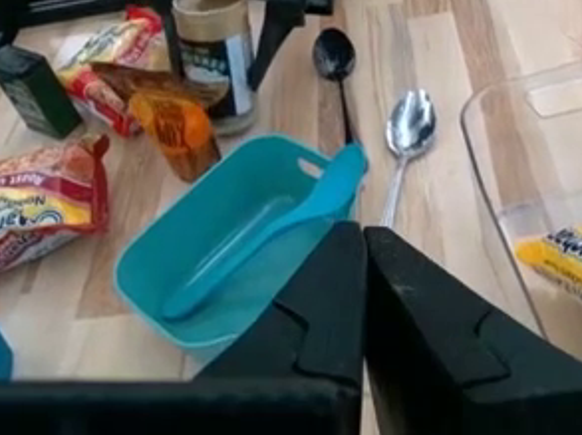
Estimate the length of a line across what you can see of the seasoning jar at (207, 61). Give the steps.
Actual size ≈ 5.5 cm
Endpoints: (183, 64), (250, 56)
Size in the image = √((250 - 183)² + (64 - 56)²) = 67 px
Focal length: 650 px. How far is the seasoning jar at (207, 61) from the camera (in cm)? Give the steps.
Depth = focal length · actual size / size in the image = 650 · 5.5 / 67 = 53.4 cm
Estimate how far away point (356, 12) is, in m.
0.66
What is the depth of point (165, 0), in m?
0.53
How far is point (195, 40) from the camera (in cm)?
51.3
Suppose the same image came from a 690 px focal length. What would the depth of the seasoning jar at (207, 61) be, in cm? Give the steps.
Depth = focal length · actual size / size in the image = 690 · 5.5 / 67 = 56.6 cm
